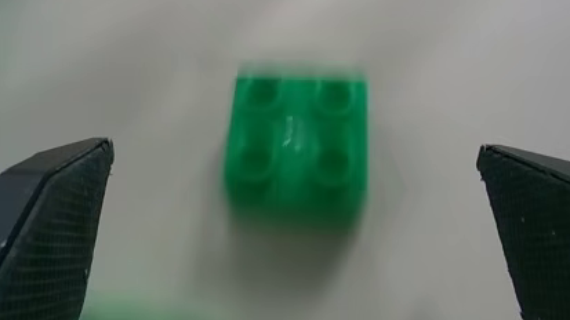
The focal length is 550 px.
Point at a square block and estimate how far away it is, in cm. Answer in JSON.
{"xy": [296, 144], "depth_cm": 13.3}
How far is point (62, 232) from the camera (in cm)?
7.7
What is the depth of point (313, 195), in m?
0.127
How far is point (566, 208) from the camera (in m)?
0.076
